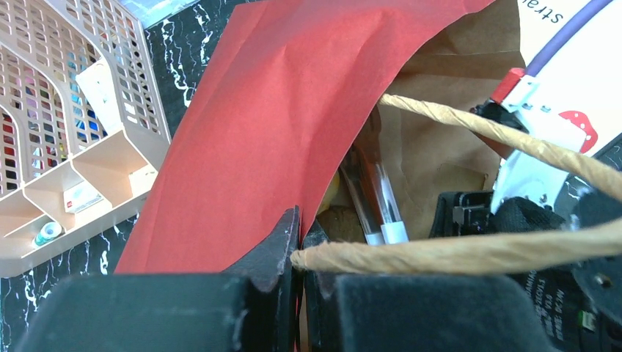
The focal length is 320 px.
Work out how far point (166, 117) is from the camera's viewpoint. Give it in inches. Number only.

18.3

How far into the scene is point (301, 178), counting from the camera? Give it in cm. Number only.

15.3

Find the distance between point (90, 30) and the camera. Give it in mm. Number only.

398

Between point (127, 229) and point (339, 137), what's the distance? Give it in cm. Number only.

40.9

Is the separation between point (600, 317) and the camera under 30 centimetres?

yes

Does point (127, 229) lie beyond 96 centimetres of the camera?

no

